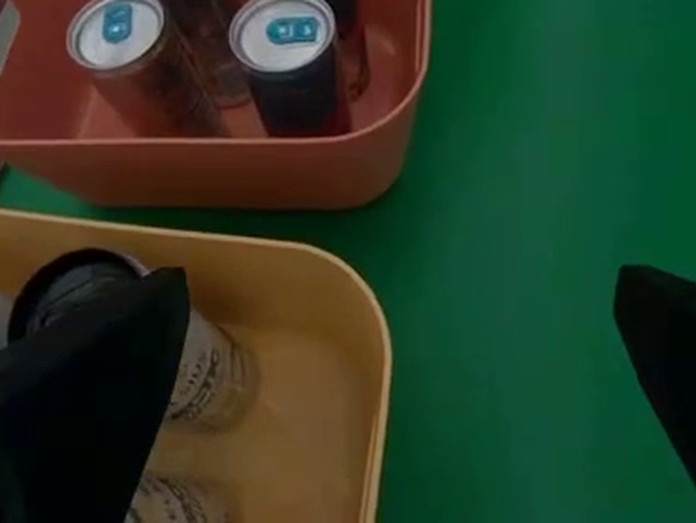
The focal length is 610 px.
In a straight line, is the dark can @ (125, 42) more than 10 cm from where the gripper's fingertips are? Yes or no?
Yes.
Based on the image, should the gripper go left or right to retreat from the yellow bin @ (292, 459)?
Right.
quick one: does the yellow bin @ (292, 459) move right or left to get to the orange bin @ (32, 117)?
Left.
